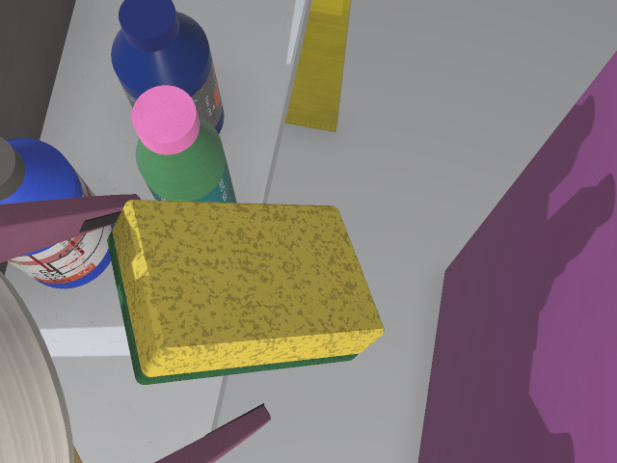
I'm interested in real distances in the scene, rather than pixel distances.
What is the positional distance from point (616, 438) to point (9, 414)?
1.228 ft

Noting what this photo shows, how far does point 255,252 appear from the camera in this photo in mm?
277

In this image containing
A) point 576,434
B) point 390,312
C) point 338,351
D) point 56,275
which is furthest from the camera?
point 390,312

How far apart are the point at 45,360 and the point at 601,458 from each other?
1.252ft

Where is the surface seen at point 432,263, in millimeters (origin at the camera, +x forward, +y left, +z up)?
(1246, -214, -56)

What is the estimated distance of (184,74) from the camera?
1.326ft

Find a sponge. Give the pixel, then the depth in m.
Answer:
(237, 288), 0.263 m

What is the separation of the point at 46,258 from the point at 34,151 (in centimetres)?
6.0

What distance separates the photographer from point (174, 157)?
0.35 metres

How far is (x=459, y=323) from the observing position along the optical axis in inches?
40.04

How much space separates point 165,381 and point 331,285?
0.242 ft

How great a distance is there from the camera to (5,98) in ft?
1.42

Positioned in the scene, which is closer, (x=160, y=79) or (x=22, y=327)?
(x=22, y=327)

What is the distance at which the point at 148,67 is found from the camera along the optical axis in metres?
0.40

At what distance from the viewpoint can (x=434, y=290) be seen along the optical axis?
1232 mm

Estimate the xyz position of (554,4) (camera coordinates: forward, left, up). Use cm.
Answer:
(140.4, -47.9, 44.2)

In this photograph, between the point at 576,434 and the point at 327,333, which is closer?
the point at 327,333

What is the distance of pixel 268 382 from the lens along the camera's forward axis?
1.18 meters
